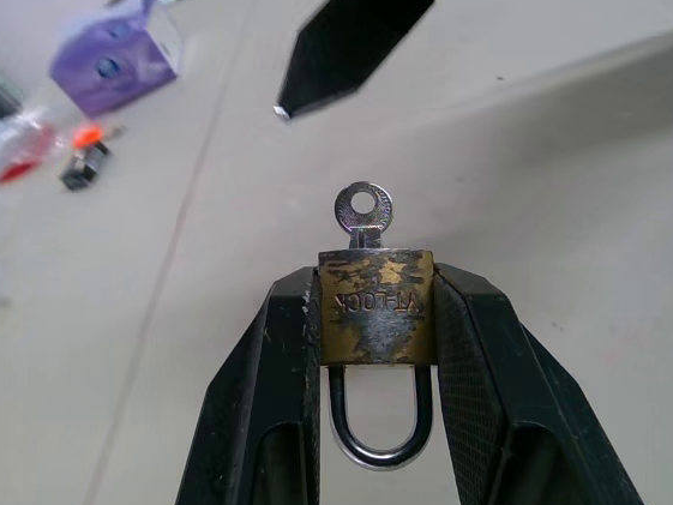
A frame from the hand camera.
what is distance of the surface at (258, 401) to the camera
6.1 centimetres

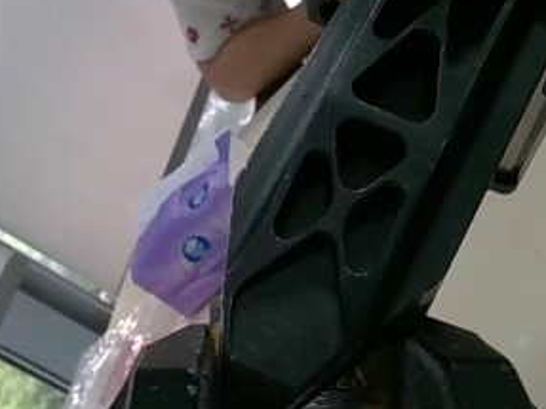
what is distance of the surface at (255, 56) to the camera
94.7 centimetres

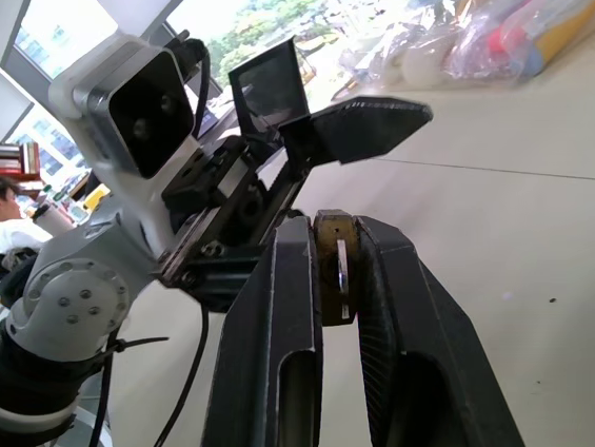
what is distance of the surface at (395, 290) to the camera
6.9 centimetres

